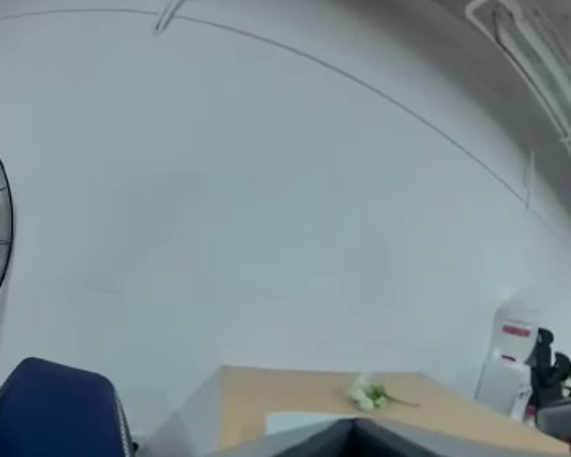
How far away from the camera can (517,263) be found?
1577mm

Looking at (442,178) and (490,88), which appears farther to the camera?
(490,88)

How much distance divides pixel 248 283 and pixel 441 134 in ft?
5.103

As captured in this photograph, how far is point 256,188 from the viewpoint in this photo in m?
1.126

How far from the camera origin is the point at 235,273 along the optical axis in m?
1.041

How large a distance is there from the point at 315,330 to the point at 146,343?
0.745m

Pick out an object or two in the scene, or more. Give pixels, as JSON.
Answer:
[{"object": "folder", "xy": [300, 421]}]

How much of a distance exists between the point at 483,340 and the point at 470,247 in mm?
772

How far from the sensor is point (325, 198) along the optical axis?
3.931ft

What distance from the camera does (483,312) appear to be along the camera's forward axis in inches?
54.77

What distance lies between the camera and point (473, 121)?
1.638 m

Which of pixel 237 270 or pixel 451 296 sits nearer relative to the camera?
pixel 237 270

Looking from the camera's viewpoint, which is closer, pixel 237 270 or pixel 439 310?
pixel 237 270

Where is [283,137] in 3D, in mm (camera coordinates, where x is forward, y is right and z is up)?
(1200, -19, 426)

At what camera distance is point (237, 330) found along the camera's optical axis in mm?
997

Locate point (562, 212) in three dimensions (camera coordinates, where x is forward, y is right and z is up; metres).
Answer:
(1.969, 3.327, 0.476)

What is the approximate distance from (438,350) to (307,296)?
0.990 m

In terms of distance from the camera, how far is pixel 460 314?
132.4cm
